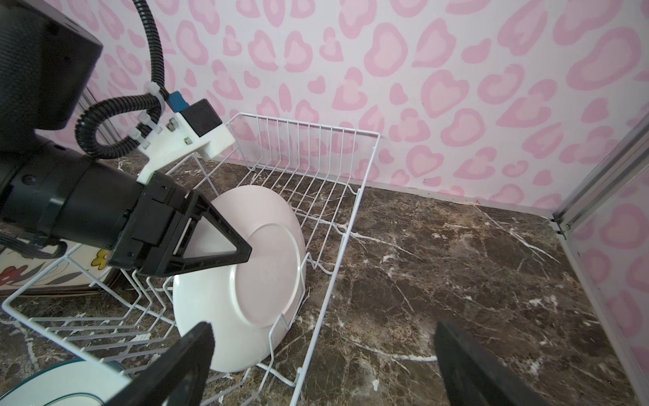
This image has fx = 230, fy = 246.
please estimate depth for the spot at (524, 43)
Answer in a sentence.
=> That's 33.1 cm.
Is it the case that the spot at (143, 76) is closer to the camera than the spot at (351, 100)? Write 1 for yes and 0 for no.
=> 0
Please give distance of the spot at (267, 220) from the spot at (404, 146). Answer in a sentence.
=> I'd say 34.5 cm.
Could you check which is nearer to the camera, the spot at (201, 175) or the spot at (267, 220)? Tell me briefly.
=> the spot at (267, 220)
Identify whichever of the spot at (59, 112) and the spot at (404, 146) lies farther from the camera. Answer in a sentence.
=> The spot at (404, 146) is further.
